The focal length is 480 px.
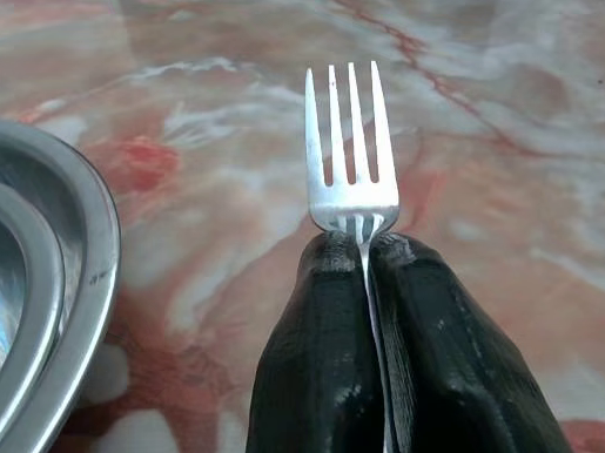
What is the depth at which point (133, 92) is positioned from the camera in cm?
26.8

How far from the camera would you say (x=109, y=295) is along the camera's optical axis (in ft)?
0.348

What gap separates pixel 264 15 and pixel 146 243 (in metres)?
0.249

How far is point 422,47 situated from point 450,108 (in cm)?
8.3

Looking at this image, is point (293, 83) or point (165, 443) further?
point (293, 83)

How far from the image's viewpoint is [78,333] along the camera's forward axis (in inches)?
3.85

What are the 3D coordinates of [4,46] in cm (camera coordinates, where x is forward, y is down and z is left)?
(32.2, -12.3, 20.2)

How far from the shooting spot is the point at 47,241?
117 mm

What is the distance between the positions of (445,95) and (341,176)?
0.531ft

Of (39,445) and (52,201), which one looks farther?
(52,201)

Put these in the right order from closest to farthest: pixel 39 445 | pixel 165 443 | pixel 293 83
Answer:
pixel 39 445 → pixel 165 443 → pixel 293 83

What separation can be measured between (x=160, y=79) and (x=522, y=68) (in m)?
0.221

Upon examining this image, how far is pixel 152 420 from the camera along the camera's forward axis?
129mm

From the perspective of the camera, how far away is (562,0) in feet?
1.265

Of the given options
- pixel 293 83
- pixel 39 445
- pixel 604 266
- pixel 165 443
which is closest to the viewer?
pixel 39 445

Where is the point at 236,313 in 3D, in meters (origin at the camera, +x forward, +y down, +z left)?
(0.154, 0.028, 0.021)

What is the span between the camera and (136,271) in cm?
16.9

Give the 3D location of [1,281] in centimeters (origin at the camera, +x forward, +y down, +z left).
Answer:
(12.9, 1.5, 8.1)

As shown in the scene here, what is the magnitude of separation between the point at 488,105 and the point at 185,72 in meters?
0.178

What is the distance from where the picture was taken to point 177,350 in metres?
0.145

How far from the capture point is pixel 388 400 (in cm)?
7.1

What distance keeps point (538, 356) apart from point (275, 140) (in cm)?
14.6
